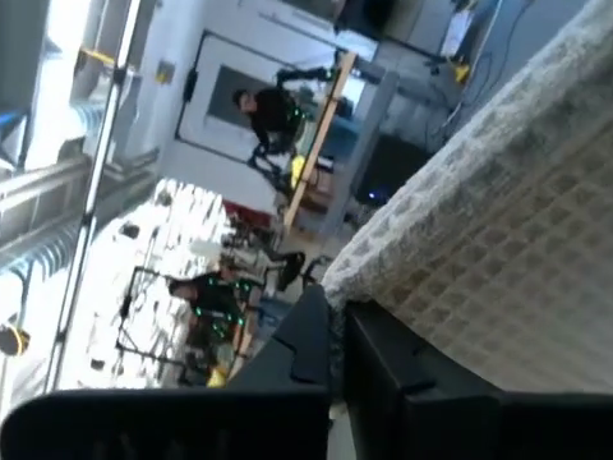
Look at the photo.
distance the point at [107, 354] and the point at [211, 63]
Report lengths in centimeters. 257.7 centimeters
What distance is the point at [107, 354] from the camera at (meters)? 3.470 meters
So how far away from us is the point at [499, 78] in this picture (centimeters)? 234.9 centimeters
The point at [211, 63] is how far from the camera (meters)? 3.310 meters
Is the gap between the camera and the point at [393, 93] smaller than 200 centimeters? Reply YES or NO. NO
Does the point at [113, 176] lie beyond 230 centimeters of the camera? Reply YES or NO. YES
